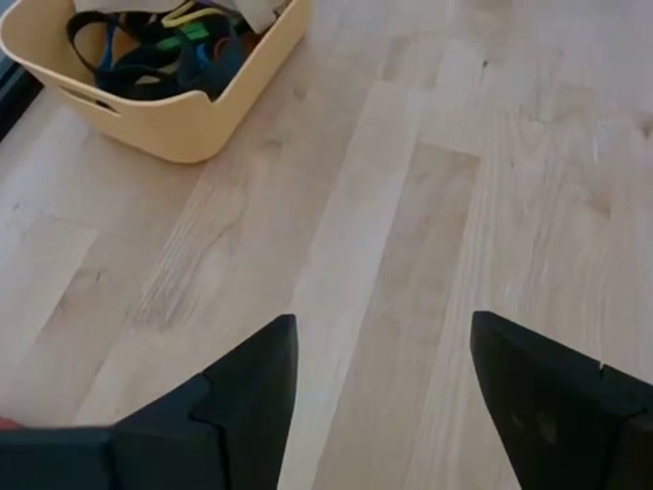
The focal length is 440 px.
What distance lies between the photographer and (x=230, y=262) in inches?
11.13

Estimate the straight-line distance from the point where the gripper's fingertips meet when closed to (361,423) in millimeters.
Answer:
150

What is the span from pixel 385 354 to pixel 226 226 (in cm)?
13.2

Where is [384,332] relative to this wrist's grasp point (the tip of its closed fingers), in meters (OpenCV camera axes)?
(0.020, 0.032, 0.150)

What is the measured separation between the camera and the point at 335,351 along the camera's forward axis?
0.26 m

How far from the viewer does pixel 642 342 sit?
249 mm

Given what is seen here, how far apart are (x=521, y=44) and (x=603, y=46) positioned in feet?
0.22

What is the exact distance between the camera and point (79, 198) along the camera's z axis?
12.13 inches

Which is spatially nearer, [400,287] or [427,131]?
[400,287]

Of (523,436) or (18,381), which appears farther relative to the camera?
(18,381)

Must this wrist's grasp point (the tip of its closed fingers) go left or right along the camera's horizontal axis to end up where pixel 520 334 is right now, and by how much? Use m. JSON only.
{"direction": "right", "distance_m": 0.026}

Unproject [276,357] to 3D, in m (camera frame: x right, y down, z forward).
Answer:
(-0.009, 0.021, 0.083)

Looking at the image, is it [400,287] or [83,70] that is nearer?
[400,287]

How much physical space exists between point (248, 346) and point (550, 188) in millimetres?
276

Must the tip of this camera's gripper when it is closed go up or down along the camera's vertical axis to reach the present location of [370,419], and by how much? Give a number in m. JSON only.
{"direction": "down", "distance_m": 0.075}

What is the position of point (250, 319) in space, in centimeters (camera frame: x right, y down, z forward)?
(-4.5, 4.5, 26.6)

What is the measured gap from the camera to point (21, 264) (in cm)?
28.8

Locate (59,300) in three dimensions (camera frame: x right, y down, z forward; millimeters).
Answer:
(-166, 34, 277)

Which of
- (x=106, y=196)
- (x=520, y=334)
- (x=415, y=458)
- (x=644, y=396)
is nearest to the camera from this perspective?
(x=644, y=396)

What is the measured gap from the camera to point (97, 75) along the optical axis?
303 mm

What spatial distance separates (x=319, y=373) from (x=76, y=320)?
151mm

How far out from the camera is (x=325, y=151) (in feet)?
1.04

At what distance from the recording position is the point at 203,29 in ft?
1.02

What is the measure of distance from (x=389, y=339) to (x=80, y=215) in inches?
8.71

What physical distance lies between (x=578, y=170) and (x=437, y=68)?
0.13m

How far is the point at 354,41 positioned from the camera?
36.2 cm

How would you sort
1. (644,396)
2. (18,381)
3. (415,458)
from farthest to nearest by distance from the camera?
(18,381) > (415,458) > (644,396)
